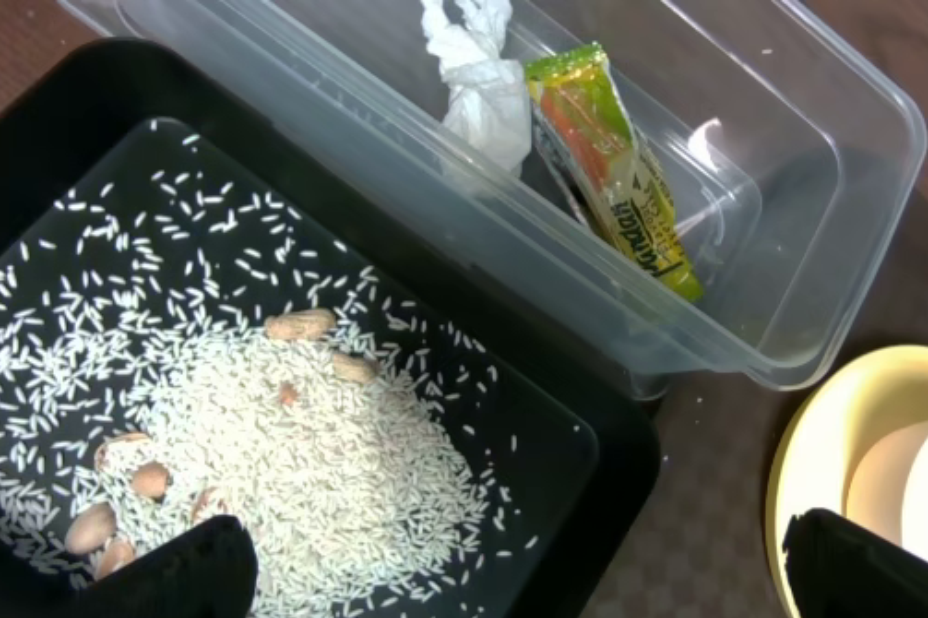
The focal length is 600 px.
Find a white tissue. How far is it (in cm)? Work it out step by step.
Location: (487, 117)
Endpoints: (450, 91), (522, 77)
Size in the image = √((522 − 450)² + (91 − 77)²) = 73 px
Real size ≈ 3.2 cm
Depth = focal length × real size ÷ size in the image = 600 × 3.2 ÷ 73 = 26.3 cm
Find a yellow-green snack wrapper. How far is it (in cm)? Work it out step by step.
Location: (611, 165)
Endpoints: (583, 196), (656, 160)
Size in the image = √((656 − 583)² + (196 − 160)²) = 81 px
Real size ≈ 3.9 cm
Depth = focal length × real size ÷ size in the image = 600 × 3.9 ÷ 81 = 28.9 cm
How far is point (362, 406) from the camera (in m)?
0.25
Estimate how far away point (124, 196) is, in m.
0.24
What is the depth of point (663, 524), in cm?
27.8
